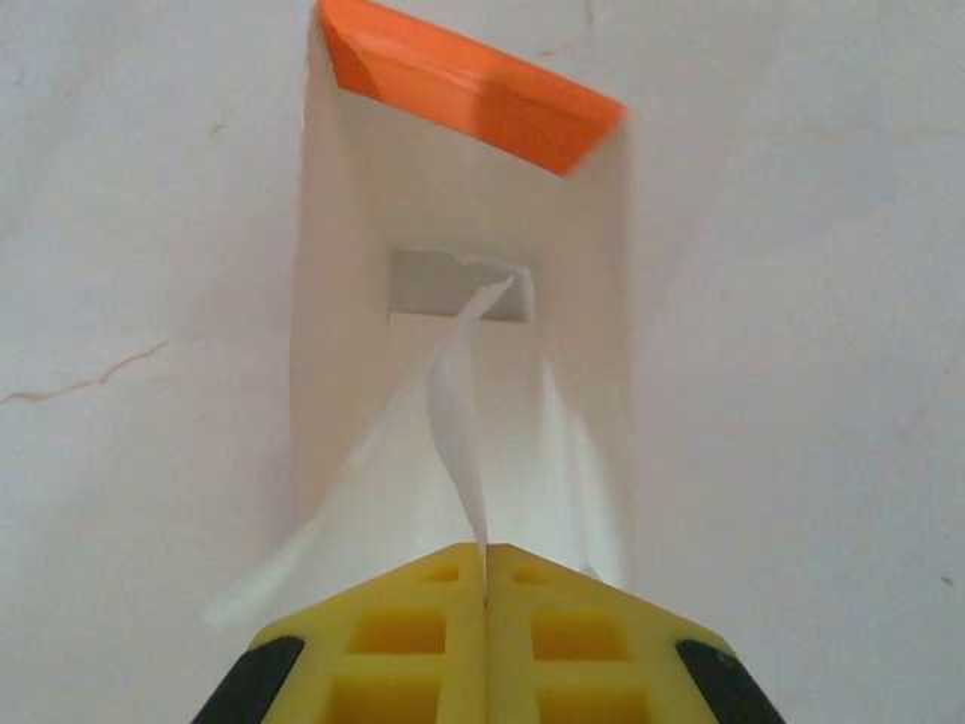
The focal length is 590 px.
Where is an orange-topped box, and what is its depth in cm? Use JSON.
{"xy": [469, 89], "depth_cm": 9.1}
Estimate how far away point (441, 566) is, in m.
0.08
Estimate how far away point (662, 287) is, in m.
0.24
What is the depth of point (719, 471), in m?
0.24
